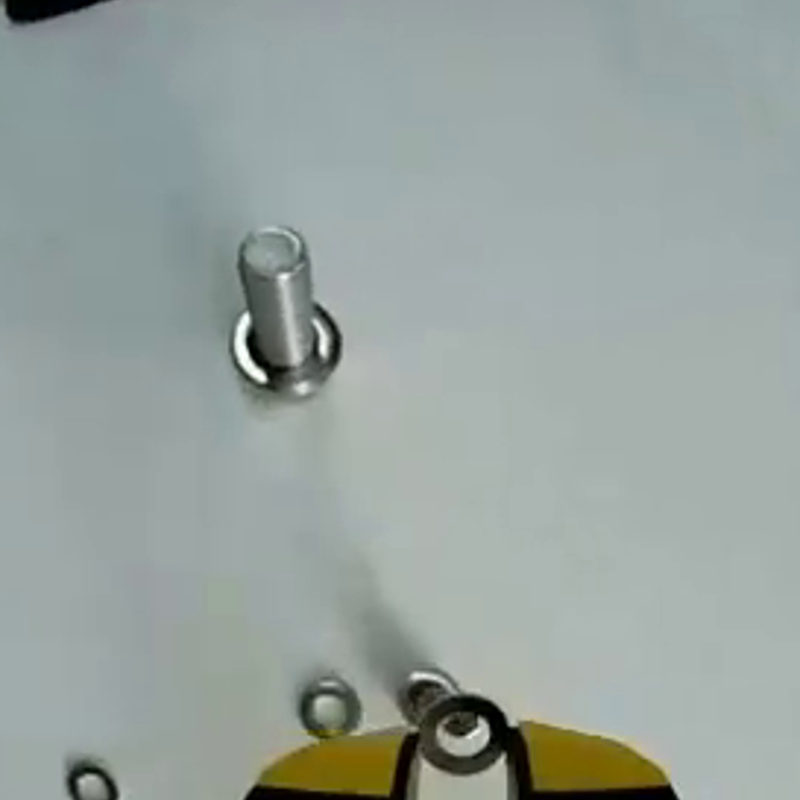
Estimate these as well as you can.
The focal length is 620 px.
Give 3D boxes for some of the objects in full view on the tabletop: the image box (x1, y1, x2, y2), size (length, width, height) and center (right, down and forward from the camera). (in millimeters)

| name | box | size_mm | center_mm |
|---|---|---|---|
| silver metal bolt | [232, 229, 340, 399] | [33, 26, 65] | [-34, -22, 180] |

